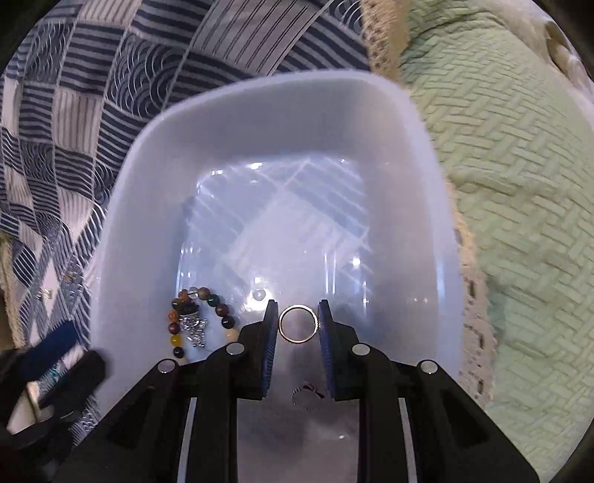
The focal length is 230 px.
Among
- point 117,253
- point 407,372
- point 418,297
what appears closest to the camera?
point 407,372

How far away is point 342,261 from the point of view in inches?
6.08

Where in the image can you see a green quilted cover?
(512,193)

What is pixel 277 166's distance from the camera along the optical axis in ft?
0.609

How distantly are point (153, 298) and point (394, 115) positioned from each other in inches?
8.23

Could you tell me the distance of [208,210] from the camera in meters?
0.186

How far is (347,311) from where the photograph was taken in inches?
5.68

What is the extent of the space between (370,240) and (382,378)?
10.6 cm

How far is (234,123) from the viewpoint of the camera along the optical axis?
157 millimetres

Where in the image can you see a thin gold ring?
(298, 312)

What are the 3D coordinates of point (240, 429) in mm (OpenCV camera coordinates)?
(-43, 142, 132)

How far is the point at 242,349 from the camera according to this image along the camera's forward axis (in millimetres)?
78

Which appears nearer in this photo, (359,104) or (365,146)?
(359,104)

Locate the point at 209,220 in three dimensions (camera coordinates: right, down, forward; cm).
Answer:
(-7.3, -2.3, 18.3)

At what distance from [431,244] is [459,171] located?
0.073 meters

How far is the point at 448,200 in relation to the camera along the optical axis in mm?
84

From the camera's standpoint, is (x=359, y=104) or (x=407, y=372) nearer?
(x=407, y=372)

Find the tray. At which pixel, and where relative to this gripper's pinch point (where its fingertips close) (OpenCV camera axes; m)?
(259, 85), offset (-0.027, -0.151, 0.001)

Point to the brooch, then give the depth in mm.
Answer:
[191, 324], 158 mm

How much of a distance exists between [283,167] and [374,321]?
0.139 m

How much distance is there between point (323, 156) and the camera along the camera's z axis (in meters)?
0.177
